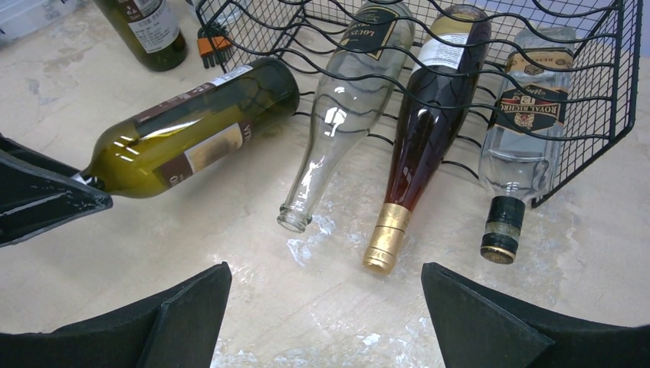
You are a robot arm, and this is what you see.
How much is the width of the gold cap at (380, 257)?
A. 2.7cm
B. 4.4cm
A.
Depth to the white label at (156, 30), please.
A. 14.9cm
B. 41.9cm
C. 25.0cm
B.
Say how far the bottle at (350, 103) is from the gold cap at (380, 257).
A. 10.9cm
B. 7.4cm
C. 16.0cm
C.
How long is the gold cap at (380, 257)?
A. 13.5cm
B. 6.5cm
B.
